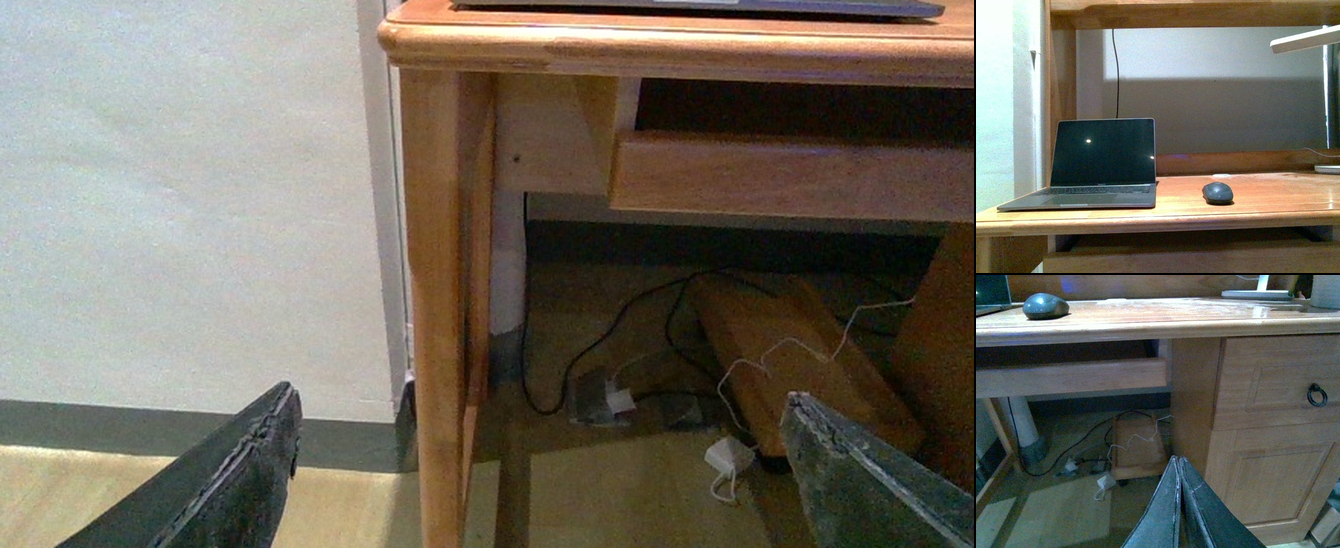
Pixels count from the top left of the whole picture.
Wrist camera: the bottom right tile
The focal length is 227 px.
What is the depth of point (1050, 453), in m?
1.160
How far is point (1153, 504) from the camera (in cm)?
7.1
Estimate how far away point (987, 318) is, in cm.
41.9
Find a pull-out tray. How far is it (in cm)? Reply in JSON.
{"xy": [1072, 376], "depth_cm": 34.9}
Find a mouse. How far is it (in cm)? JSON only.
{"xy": [1045, 305], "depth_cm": 37.7}
